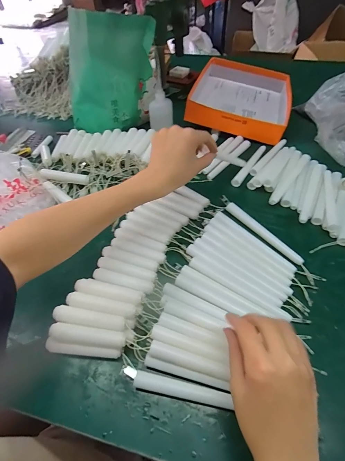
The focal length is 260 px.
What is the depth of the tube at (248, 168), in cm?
55.1
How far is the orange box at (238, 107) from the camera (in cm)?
67.8
